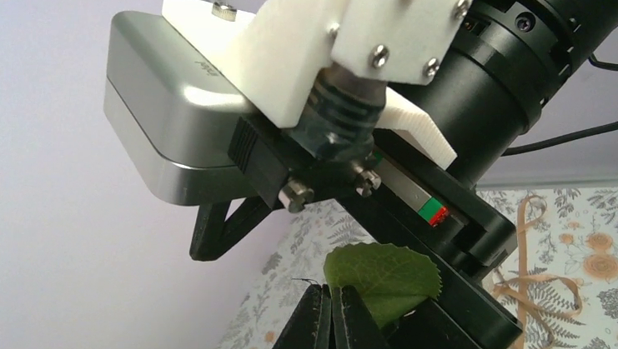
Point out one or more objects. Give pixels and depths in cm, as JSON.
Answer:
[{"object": "tan ribbon", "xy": [538, 283], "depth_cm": 47.6}, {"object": "green leaf", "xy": [383, 279], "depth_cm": 9.4}]

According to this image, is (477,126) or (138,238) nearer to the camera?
(477,126)

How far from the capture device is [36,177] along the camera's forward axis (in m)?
0.486

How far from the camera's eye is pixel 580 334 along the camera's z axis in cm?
41.0

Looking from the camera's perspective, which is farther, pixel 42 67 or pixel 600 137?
pixel 600 137

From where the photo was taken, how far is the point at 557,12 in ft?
0.354

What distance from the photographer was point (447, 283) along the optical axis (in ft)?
0.331

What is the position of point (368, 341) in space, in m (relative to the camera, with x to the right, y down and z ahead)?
(0.010, 0.029, 0.062)

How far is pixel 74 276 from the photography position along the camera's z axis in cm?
51.4

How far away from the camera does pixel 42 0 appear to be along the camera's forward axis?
501 mm

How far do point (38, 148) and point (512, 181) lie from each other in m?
0.751

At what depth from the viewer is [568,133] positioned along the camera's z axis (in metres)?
0.574

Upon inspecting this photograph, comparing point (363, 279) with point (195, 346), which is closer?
point (363, 279)

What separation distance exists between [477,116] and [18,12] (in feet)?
1.954

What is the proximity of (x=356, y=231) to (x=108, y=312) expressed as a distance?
1.461ft

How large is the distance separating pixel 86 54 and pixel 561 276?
2.416 ft

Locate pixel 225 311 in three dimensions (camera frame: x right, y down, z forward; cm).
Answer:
(-16.2, 26.6, 71.0)

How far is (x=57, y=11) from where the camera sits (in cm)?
51.3
